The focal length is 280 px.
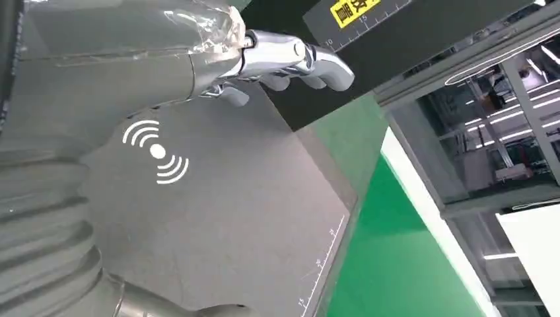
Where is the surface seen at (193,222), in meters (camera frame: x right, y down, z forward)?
(-0.079, 0.053, 0.241)

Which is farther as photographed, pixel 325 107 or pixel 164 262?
pixel 325 107

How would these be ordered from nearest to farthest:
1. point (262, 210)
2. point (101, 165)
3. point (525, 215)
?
point (101, 165) < point (262, 210) < point (525, 215)

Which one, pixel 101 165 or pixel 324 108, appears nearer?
pixel 101 165

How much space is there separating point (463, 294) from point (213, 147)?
0.988m

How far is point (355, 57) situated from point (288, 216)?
191 millimetres

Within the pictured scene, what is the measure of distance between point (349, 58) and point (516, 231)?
8.675ft

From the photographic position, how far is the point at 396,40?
10.80 inches

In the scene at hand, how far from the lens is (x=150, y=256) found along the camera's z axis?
20.5 cm

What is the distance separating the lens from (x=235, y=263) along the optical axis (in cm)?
25.8

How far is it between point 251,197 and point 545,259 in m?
2.852

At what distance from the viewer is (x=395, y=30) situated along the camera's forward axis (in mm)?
271

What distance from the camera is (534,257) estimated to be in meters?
2.189

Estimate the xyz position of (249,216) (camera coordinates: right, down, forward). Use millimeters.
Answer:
(-37, 58, 290)

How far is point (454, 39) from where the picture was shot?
254 mm

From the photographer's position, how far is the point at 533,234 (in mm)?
2127

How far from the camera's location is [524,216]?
2111 mm

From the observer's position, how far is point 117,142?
0.215 meters

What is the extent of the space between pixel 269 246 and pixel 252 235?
0.081 ft

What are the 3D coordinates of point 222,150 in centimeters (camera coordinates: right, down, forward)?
(-6.4, -0.9, 29.3)

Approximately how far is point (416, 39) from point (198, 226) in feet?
0.867

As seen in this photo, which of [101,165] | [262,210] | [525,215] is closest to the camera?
[101,165]

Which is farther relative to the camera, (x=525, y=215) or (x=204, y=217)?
(x=525, y=215)
